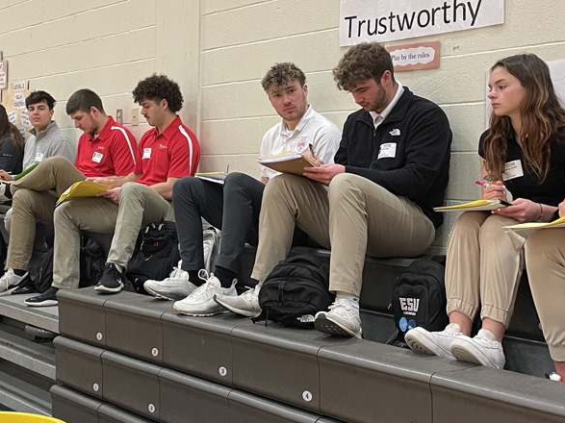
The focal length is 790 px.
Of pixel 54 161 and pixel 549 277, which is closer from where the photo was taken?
pixel 549 277

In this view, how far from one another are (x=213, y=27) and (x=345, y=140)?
1.28 m

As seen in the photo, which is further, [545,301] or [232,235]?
[232,235]

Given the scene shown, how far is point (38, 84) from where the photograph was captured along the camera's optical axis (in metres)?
5.16

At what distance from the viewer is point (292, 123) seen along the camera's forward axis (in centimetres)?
328

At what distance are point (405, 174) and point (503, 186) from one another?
16.0 inches

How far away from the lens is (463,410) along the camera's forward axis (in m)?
1.85

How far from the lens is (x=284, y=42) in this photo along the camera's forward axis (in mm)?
3583

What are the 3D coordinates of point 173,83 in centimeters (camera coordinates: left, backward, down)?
(54, -390, -64)

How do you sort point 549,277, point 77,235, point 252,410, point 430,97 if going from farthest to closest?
point 77,235 → point 430,97 → point 252,410 → point 549,277

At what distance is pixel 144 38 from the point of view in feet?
14.3

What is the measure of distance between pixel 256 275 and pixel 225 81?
1590 mm

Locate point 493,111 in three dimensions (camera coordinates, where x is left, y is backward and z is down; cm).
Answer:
(-66, -250, -31)

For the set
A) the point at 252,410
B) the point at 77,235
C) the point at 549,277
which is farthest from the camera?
the point at 77,235

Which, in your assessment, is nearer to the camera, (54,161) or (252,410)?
(252,410)

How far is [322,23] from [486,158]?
120 cm

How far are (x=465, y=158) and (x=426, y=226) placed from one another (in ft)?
1.17

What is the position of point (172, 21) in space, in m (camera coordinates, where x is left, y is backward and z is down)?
(0.58, -4.15, -1.01)

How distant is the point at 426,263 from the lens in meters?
2.42

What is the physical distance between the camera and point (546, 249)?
2.03 metres

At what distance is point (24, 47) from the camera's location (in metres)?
5.28

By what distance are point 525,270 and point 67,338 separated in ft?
6.11

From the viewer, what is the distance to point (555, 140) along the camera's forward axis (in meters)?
2.38
